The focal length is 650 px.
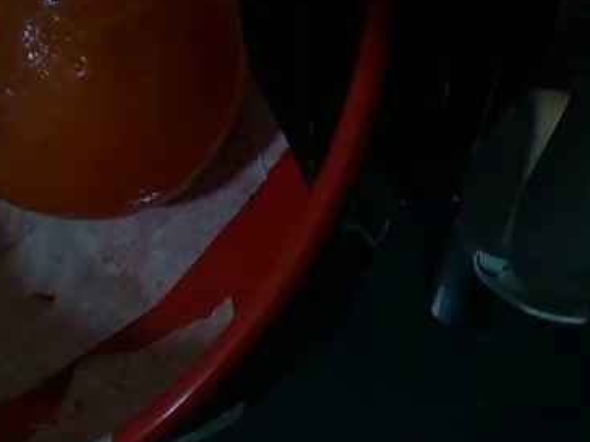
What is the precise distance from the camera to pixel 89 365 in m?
0.130

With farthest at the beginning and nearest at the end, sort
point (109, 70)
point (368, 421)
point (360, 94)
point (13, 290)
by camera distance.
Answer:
point (368, 421)
point (13, 290)
point (109, 70)
point (360, 94)

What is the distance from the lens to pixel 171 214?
136 mm

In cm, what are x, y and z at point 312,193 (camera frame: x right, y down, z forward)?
(0.2, -0.3, 6.2)

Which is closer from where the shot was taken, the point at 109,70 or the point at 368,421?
the point at 109,70

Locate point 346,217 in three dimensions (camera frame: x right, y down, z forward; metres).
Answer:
(0.005, 0.000, 0.064)

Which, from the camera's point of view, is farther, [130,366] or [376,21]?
[130,366]

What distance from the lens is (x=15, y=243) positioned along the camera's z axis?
0.147 metres

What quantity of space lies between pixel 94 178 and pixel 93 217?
13 mm

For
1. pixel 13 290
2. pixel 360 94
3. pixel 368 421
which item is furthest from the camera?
pixel 368 421

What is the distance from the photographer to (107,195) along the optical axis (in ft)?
0.374

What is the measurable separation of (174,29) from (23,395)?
79 millimetres

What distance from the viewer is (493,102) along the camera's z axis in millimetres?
71

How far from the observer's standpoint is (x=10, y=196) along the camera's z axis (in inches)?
4.66

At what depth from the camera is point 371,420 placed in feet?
1.914

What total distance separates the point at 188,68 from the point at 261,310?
0.188 ft

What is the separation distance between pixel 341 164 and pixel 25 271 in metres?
0.108

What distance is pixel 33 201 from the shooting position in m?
0.117

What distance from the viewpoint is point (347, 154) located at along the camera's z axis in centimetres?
6.1

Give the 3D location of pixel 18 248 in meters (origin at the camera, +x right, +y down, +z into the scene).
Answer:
(-0.063, 0.006, 0.146)

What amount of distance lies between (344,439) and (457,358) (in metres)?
0.132

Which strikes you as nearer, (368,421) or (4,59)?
(4,59)

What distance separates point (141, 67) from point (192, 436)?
0.059m
